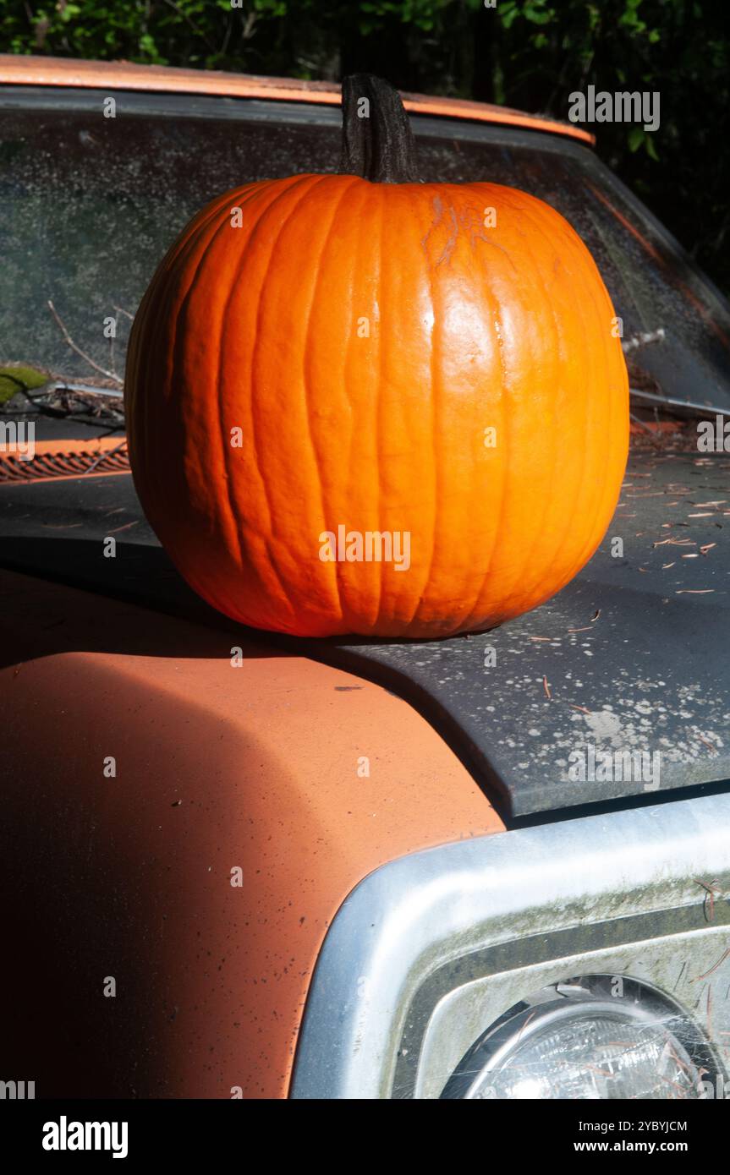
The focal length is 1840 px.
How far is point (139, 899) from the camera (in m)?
1.25
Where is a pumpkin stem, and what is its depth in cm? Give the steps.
Position in the image: (376, 132)
Endpoints: (358, 74), (392, 183)
Size in the image = √((392 - 358)² + (183 - 74)²) = 114 px
Actual size ≈ 9.3 cm
Distance from the camera = focal length · actual size / size in the image = 1840 · 9.3 / 114 = 150.1 cm
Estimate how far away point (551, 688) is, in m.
1.30
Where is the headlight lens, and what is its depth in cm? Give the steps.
Position in the image: (585, 1049)
Endpoints: (461, 1063), (705, 1042)
Size in the image = √((705 - 461)² + (1063 - 1042)²) = 245 px
Actual size ≈ 16.2 cm
Distance from the camera = focal length · actual size / size in the image = 1840 · 16.2 / 245 = 121.7 cm
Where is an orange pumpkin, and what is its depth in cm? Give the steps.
Position in the image: (376, 396)
Endpoints: (263, 184), (498, 622)
Size in the image = √((498 - 263)² + (622 - 184)²) = 497 px
Actual size ≈ 38.2 cm
Distance from the camera = focal length · actual size / size in the image = 1840 · 38.2 / 497 = 141.4 cm
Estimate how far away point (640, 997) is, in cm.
124.3
